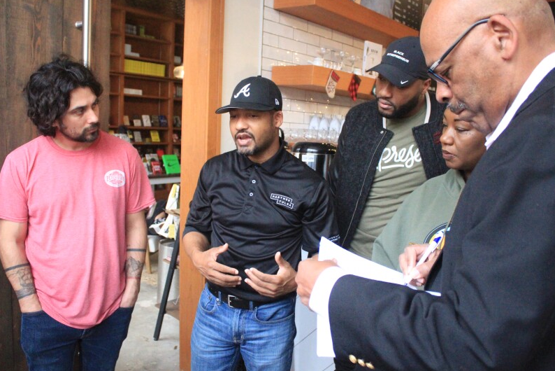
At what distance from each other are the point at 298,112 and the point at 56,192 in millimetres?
2467

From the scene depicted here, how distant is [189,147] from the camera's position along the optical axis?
10.5 ft

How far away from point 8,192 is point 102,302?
0.61 m

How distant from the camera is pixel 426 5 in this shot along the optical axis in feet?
18.9

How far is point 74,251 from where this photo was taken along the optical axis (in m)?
1.94

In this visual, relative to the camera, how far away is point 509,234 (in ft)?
2.37

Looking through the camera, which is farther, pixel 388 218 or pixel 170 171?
pixel 170 171

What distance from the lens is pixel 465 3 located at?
2.79ft

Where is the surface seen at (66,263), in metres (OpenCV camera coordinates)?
(-0.90, 0.33, 1.93)

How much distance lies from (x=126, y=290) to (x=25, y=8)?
55.1 inches

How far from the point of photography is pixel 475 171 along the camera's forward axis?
0.84 m

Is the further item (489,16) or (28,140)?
(28,140)

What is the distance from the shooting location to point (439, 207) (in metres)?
1.65

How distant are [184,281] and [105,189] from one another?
1419 mm

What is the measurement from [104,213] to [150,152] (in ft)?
23.5

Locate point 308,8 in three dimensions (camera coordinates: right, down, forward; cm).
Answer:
(24, -136, 352)

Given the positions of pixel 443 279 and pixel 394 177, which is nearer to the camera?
pixel 443 279

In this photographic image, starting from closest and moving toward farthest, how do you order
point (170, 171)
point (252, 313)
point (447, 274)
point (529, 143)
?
point (529, 143) < point (447, 274) < point (252, 313) < point (170, 171)

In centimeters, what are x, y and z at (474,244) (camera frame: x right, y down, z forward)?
(33, 10, 76)

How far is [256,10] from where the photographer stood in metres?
3.35

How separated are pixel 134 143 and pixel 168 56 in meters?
2.05

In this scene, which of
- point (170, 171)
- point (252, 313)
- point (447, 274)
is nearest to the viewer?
point (447, 274)

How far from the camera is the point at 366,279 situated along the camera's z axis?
3.01 feet
